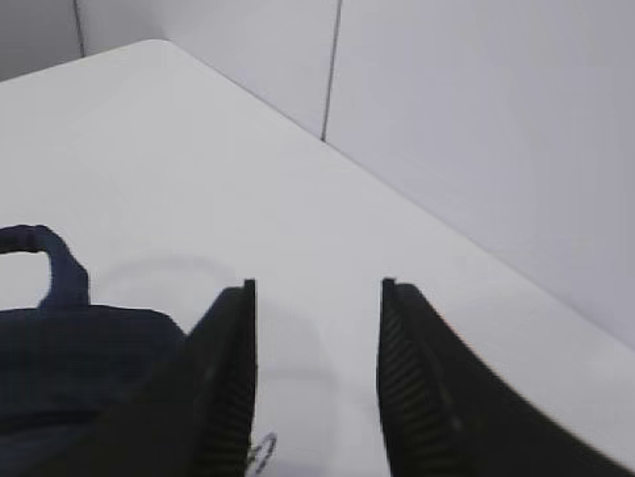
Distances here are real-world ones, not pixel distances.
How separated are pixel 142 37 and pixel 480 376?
903 millimetres

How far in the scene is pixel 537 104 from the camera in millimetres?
483

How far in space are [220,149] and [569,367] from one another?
0.391 m

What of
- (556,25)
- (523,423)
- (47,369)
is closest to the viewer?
(523,423)

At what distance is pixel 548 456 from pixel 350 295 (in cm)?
47.0

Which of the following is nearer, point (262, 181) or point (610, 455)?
point (610, 455)

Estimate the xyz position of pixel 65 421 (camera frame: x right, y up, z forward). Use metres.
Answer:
(-0.093, -0.067, 0.246)

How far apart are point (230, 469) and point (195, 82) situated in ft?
2.366

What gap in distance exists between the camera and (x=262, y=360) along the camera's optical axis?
48.4cm

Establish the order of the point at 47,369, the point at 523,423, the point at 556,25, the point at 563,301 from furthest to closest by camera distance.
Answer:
the point at 563,301 > the point at 556,25 > the point at 47,369 > the point at 523,423

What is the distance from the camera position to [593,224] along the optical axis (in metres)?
0.493

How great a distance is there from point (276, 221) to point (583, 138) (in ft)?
0.891

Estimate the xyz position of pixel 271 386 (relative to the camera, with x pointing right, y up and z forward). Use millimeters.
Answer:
(-33, -105, 469)

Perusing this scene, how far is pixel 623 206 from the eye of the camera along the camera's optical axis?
18.47 inches

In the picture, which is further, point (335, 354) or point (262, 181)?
point (262, 181)

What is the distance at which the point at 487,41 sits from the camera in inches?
19.31

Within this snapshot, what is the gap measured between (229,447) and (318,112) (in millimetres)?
611

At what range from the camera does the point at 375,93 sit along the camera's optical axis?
0.604m

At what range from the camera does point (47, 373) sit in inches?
10.06

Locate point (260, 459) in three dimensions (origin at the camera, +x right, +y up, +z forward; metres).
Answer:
(-0.036, -0.141, 0.429)

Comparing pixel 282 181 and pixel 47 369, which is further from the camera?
pixel 282 181

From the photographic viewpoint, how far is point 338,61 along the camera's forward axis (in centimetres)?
62.2

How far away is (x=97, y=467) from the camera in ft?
0.222
